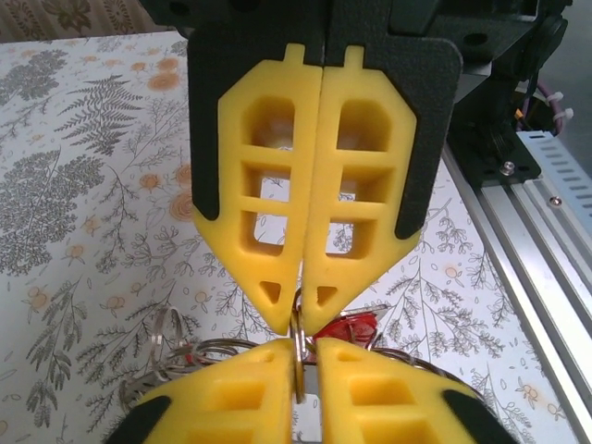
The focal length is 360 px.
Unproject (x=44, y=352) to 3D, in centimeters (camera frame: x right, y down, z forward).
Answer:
(-18.6, 9.5, 26.0)

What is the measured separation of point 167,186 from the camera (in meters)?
0.35

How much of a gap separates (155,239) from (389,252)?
27.6cm

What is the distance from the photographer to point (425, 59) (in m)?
0.07

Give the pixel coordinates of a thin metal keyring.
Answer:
[298,350]

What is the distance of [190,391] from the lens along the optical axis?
6.7 centimetres

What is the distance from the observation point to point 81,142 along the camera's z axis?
0.40 metres

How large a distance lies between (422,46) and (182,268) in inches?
10.62

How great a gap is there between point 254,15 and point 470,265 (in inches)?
11.03

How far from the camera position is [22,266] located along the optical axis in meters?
0.30

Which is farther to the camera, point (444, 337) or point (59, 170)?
point (59, 170)

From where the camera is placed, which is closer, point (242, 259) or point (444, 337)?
point (242, 259)

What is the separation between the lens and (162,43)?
0.52 metres

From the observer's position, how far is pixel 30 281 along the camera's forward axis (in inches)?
11.62

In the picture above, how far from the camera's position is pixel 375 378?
7.1cm

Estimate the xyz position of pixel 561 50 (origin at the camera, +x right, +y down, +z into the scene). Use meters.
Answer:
(0.353, -0.231, 0.479)

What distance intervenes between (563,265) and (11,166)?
537 mm

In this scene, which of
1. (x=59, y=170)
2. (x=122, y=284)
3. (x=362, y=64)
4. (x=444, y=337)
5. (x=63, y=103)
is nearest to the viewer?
(x=362, y=64)
